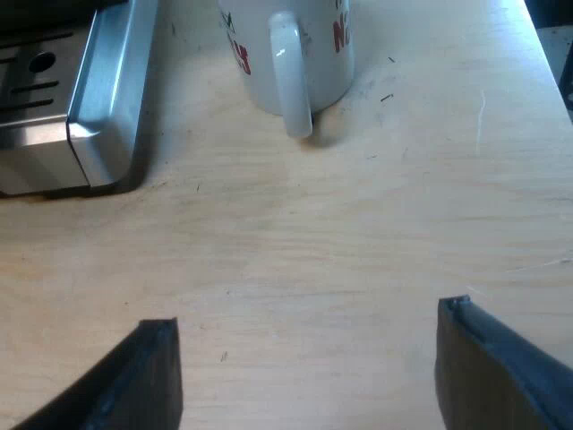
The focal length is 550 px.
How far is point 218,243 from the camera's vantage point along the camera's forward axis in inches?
13.16

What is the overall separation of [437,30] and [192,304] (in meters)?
0.264

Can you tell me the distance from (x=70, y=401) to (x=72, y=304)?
0.268m

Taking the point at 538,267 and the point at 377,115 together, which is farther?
the point at 377,115

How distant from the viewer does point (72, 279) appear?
1.104 feet

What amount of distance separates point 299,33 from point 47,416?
0.281 m

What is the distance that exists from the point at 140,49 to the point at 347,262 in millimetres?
216

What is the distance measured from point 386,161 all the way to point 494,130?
0.070 meters

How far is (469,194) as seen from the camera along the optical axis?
1.064 feet

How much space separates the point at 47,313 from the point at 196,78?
0.658 feet

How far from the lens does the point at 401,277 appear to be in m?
0.303

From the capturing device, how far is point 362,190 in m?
0.338

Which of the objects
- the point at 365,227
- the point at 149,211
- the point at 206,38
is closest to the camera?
the point at 365,227

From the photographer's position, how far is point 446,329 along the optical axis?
10.9 centimetres

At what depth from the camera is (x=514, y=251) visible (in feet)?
0.986

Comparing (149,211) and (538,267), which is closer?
(538,267)

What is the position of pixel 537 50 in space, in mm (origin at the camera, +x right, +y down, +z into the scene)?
(166, -119, 377)

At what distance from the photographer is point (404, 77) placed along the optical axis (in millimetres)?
384

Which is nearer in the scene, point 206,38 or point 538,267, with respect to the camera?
point 538,267

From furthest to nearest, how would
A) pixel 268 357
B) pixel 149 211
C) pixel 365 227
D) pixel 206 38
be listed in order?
pixel 206 38 → pixel 149 211 → pixel 365 227 → pixel 268 357

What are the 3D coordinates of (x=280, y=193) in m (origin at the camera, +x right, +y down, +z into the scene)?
(-0.009, -0.020, 0.347)

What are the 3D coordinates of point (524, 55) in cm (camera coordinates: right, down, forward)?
(15.7, -11.6, 37.7)

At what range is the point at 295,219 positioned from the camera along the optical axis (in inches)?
13.18
